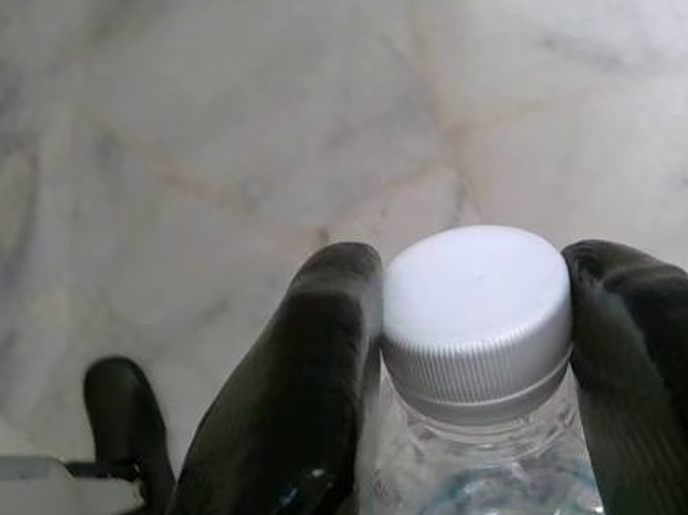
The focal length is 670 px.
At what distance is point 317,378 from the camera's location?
0.206ft

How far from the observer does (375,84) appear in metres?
0.69

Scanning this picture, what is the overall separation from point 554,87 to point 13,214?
58.8cm

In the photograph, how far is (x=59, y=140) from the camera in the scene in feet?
2.46

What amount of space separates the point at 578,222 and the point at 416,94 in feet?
0.68

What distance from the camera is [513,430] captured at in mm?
92

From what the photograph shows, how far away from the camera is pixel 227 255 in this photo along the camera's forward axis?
2.283 ft

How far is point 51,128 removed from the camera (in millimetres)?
756

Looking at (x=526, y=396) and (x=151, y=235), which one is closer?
(x=526, y=396)

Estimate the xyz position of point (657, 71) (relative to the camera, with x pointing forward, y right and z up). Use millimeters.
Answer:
(648, 308, 183)

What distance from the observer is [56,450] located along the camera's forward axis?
70.8 cm

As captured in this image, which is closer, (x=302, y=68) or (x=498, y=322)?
(x=498, y=322)

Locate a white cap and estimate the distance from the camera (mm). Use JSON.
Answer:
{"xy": [475, 314], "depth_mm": 84}

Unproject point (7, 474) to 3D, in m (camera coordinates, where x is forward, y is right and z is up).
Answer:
(0.423, -0.212, -0.138)

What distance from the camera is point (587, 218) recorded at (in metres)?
0.64

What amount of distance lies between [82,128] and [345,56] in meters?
0.30

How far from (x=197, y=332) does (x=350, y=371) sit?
0.65 m
